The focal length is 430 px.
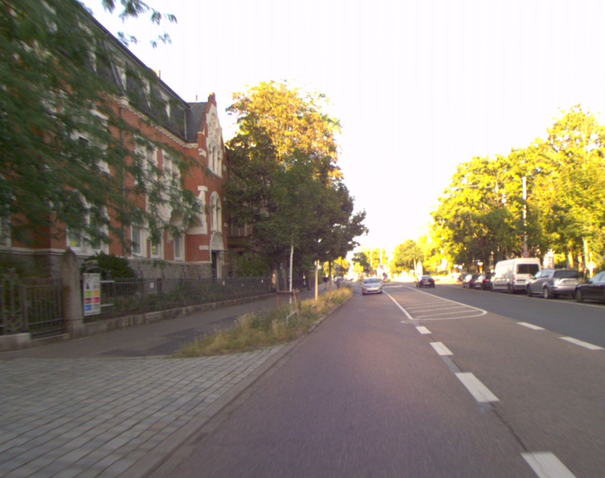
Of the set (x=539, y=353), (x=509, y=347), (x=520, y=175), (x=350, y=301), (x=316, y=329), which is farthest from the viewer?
(x=520, y=175)

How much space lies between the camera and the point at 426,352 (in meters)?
7.63

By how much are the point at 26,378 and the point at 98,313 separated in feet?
14.4

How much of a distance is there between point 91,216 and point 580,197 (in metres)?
23.1

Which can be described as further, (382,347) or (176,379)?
(382,347)

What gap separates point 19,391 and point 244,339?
14.3 feet

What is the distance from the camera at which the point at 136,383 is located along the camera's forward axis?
6.90 metres

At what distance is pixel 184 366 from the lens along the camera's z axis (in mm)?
8179

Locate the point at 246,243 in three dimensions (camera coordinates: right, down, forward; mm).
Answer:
(-4217, 461, 37044)

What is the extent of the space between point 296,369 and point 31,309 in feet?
18.7

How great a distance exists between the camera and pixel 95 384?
22.6ft

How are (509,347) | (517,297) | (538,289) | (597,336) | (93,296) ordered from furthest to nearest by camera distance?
(538,289) > (517,297) > (93,296) > (597,336) > (509,347)

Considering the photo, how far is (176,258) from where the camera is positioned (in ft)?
96.7

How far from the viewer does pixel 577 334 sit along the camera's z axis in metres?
8.33

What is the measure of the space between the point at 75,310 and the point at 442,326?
8.72 meters

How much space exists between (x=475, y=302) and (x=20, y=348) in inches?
613

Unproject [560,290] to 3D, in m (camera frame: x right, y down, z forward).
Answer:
(13.93, 2.70, 21.02)

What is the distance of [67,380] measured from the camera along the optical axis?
7.22 metres

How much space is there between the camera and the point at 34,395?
6324 millimetres

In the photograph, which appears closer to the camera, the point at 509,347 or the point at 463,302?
the point at 509,347

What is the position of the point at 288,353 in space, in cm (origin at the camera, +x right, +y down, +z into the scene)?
(-22, 247, 920)

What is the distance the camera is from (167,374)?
7419 mm

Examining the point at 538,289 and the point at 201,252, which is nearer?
the point at 538,289
